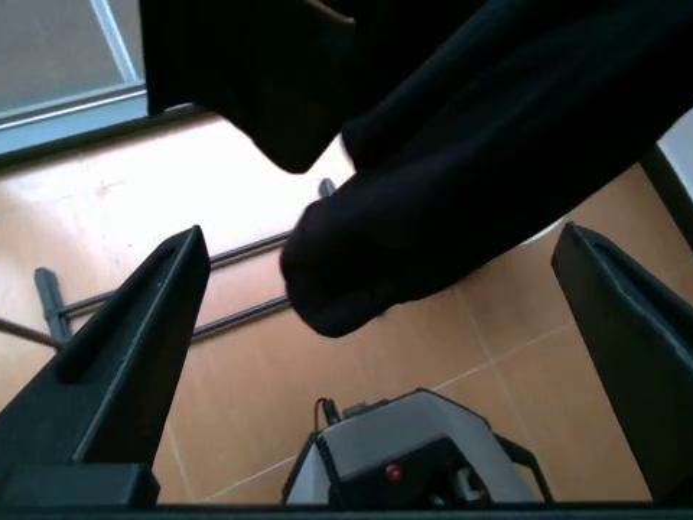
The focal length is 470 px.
In this image, which is closer: the spot at (x=192, y=172) or the spot at (x=46, y=317)? Answer: the spot at (x=46, y=317)
I'm trying to figure out if the spot at (x=471, y=356) or the spot at (x=59, y=130) is closer to the camera. Which? Answer: the spot at (x=59, y=130)
How far is the spot at (x=149, y=133) from me, looking through this camera in m? Answer: 1.27 m
